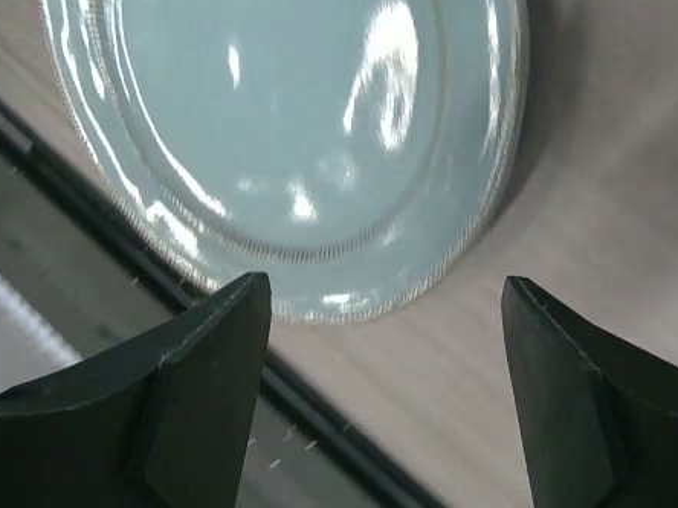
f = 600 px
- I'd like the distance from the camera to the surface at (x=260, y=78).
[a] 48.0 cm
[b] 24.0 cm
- b
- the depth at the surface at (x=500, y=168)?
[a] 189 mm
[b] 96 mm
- a
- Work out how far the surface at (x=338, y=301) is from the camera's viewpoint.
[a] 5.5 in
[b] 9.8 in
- b
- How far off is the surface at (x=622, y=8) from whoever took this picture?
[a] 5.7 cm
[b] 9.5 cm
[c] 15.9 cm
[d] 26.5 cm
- c
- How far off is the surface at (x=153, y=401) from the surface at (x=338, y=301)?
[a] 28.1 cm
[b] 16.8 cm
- b
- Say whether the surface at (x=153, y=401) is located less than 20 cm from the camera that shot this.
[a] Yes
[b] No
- a
